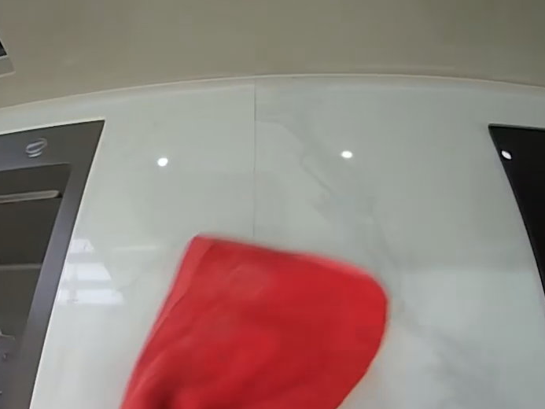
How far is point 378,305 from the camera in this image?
0.364 metres

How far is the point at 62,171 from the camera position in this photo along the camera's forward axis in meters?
0.517

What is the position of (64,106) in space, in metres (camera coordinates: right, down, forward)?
(-0.262, -0.135, 0.578)

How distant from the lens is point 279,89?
558mm

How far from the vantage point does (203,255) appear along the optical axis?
1.305ft

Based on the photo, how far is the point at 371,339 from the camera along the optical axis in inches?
13.75

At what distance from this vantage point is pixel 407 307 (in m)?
0.382

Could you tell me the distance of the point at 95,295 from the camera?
401 mm

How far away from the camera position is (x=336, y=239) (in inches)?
16.78

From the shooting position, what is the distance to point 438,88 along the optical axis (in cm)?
55.8
